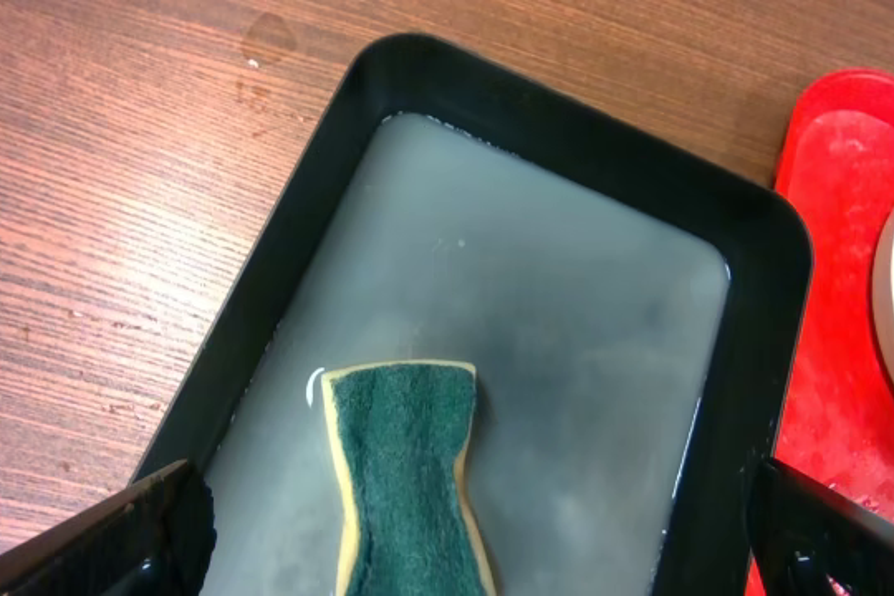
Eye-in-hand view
What's the horizontal offset of the green sponge near x=404, y=480 from the tool tip in this view?
left: 2.3 centimetres

What's the horizontal offset of the dark grey metal tray near x=578, y=149 from the tool tip in this view?
right: 4.1 centimetres

Along the approach vector, what's the offset from the TCP to the dark grey metal tray near x=578, y=149?
15.4 centimetres

